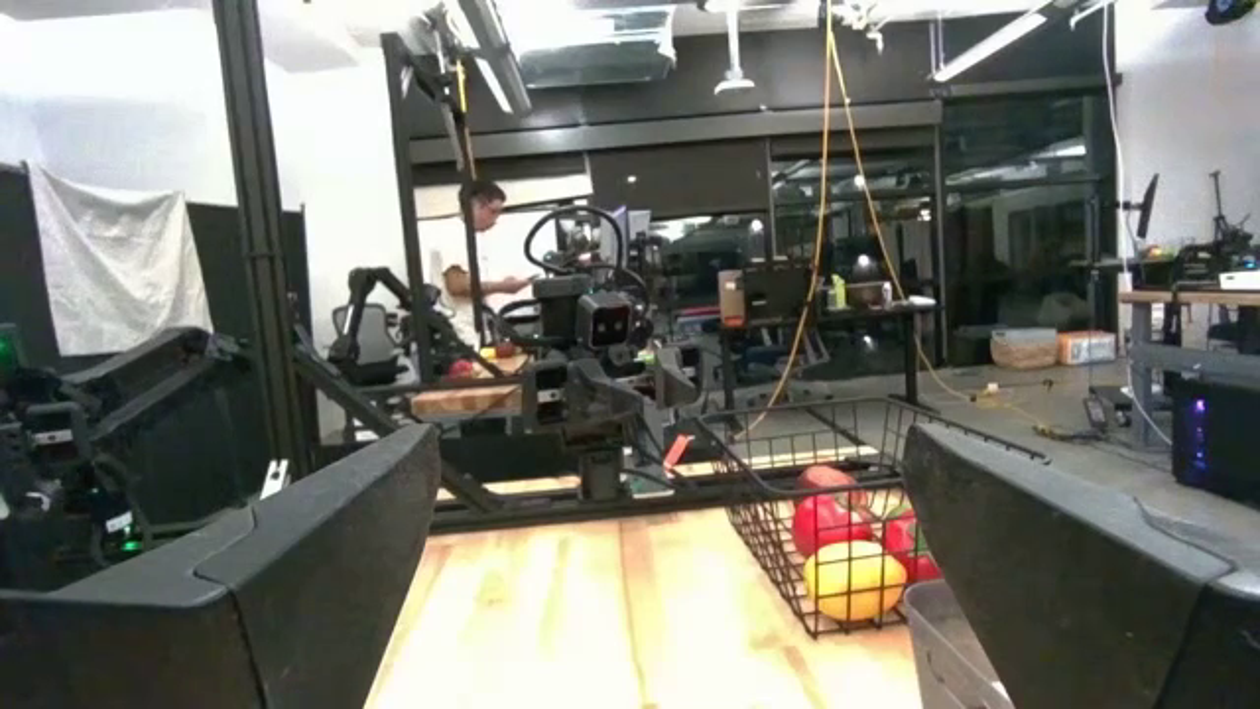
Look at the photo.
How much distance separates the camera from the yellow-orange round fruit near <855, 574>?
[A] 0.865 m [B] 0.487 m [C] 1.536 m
[B]
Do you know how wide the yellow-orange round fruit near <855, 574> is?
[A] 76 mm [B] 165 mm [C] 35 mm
[A]
